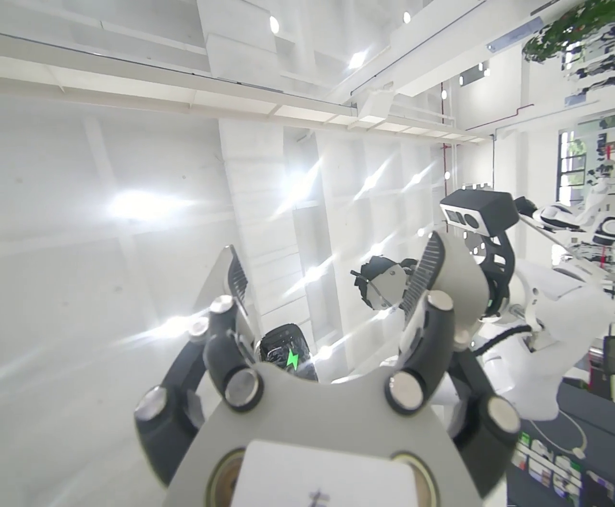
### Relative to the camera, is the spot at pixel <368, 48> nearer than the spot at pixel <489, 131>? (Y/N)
Y

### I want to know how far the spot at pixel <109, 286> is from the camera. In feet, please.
10.5 feet

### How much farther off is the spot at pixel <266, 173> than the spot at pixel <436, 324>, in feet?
15.0 feet

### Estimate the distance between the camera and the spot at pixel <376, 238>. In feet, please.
21.1 feet

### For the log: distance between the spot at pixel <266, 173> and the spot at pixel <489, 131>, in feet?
24.4 feet

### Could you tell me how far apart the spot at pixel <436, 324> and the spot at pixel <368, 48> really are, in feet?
22.6 feet

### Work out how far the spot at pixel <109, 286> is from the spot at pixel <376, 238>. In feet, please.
19.1 feet

